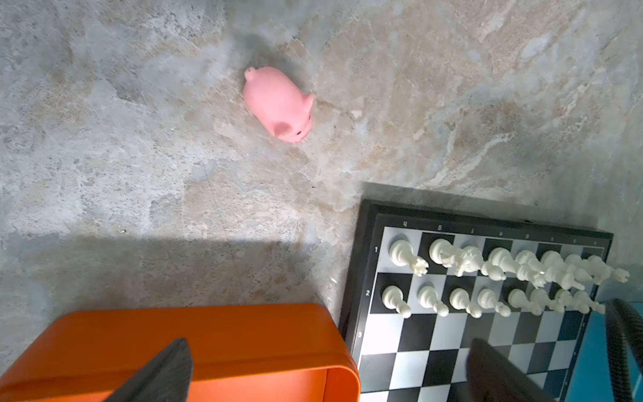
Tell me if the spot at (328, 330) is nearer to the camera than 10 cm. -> nope
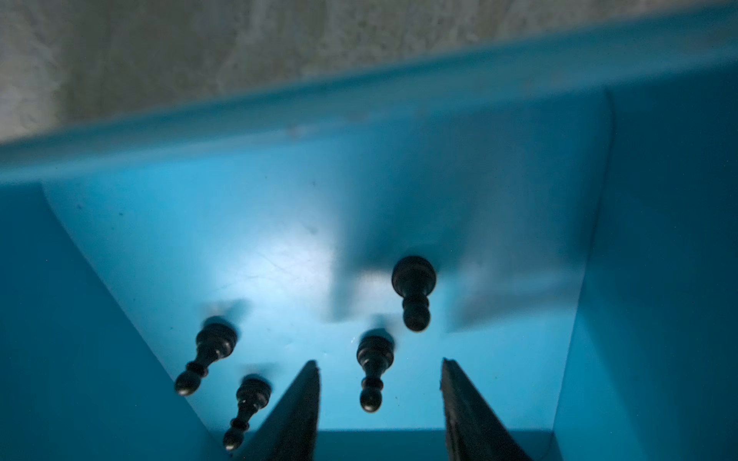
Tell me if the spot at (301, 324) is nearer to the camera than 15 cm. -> yep
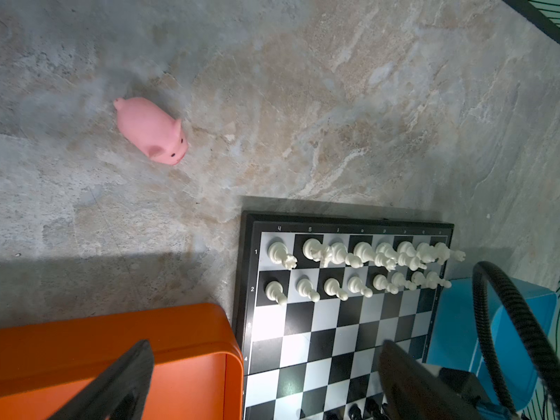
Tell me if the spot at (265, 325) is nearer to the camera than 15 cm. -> nope
